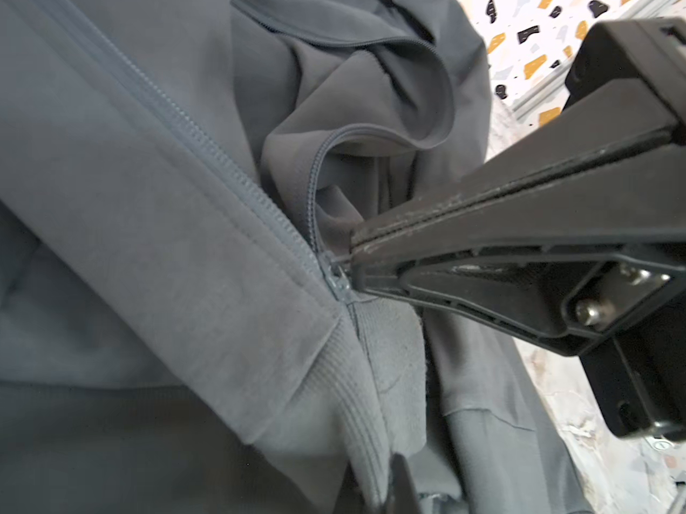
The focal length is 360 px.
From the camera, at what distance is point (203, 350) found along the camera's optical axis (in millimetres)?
87

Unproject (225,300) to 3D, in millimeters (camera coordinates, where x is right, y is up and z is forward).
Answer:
(-27, -10, 88)

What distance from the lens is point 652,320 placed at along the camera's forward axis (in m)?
0.092

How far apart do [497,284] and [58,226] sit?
0.374 feet

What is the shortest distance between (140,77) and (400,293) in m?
0.081

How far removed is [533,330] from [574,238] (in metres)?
0.041

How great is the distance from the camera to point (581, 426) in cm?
37.1

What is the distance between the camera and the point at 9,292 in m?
0.093

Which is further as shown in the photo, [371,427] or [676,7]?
[676,7]

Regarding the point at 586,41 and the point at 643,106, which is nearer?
the point at 643,106

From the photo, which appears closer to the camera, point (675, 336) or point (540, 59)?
point (675, 336)

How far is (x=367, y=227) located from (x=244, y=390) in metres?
0.047

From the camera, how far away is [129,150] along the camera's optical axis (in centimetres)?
9.0

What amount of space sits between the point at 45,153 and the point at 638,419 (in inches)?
6.38

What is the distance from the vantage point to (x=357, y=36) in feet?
0.829

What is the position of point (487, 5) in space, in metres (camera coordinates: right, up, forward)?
(0.253, 0.406, 0.629)

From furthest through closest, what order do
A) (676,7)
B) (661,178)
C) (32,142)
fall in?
(676,7) → (32,142) → (661,178)

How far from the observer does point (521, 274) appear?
11.1 centimetres

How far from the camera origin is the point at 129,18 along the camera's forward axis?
0.416ft

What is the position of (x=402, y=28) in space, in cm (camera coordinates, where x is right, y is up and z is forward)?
(5.3, 18.5, 32.0)

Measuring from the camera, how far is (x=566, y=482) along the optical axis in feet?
0.821

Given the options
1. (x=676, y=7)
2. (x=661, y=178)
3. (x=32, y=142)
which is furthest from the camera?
(x=676, y=7)

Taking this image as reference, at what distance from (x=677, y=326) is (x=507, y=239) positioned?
5.5cm
